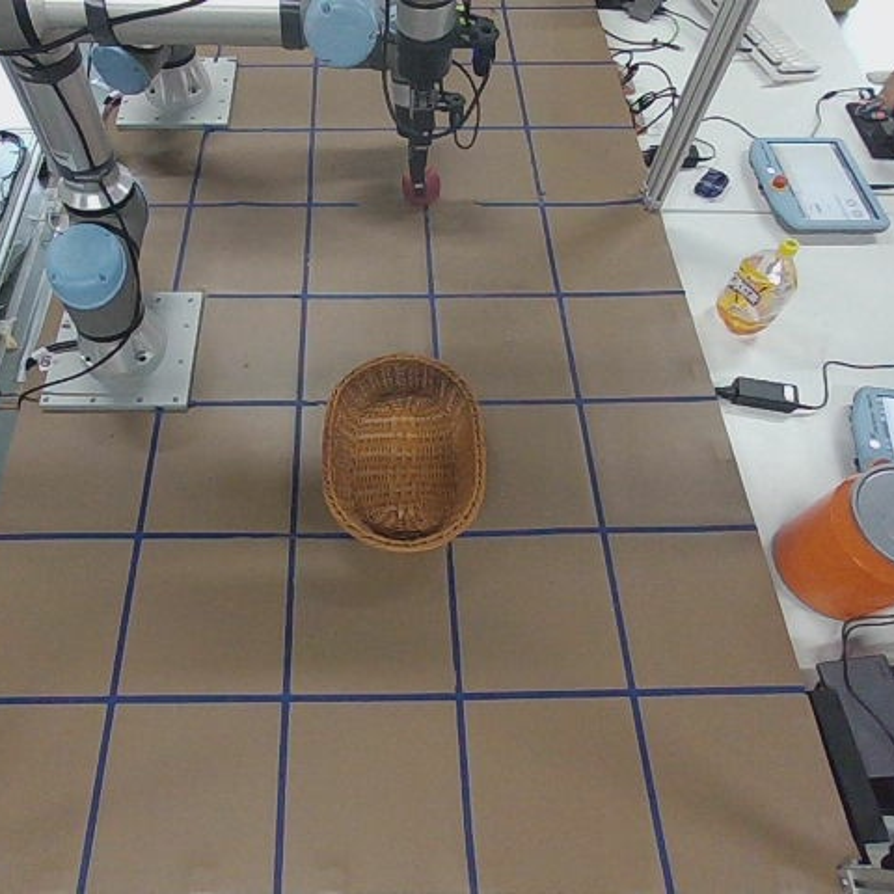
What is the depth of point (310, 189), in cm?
144.8
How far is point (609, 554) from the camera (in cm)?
104.6
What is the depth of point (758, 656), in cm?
96.7
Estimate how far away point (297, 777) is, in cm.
89.7
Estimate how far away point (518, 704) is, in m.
0.938
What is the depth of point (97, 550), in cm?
105.5
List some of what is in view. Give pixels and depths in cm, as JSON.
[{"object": "orange bucket with grey lid", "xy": [868, 542], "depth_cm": 92.0}, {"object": "dark blue small pouch", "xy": [710, 187], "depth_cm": 152.2}, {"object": "white keyboard", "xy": [783, 66], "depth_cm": 171.3}, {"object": "yellow juice bottle", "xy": [764, 282], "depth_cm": 125.7}, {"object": "black power adapter", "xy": [773, 395], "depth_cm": 125.4}, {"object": "aluminium frame post", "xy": [714, 67], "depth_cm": 113.8}]
